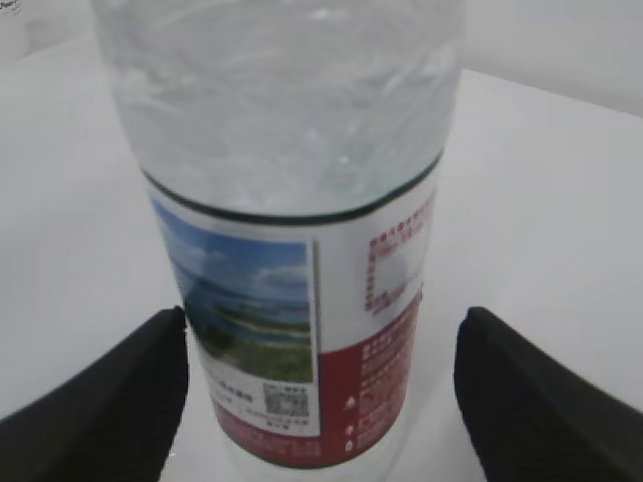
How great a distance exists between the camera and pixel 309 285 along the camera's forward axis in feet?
0.292

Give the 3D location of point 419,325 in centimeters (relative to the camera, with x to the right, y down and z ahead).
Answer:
(4.1, 4.4, 21.2)

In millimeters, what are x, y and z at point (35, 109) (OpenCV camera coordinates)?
(-216, -85, 373)

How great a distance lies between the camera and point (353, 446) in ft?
0.433

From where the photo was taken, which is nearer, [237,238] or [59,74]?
[237,238]

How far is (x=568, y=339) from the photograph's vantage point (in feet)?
0.671

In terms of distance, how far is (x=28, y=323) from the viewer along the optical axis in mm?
219

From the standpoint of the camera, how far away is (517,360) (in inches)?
3.46

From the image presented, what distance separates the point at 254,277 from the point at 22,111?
1.197 ft

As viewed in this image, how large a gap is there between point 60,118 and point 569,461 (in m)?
0.384

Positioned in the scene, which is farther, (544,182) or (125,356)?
(544,182)

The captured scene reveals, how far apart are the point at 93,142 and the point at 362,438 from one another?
0.285 m

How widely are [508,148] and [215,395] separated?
254 millimetres

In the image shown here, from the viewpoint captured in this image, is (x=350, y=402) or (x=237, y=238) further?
(x=350, y=402)

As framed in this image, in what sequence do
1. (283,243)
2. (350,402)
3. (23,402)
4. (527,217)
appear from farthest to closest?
(527,217) → (23,402) → (350,402) → (283,243)

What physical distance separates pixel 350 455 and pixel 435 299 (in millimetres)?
101

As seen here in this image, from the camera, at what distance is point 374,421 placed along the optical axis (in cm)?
13.0

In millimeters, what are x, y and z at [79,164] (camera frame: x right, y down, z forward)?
(-155, -37, 315)

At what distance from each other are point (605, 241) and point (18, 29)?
0.480 m

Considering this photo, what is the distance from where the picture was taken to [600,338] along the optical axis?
0.671 ft

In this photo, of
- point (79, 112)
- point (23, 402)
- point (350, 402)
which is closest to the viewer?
point (350, 402)

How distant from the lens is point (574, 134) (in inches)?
12.84

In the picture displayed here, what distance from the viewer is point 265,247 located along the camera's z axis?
0.084 metres
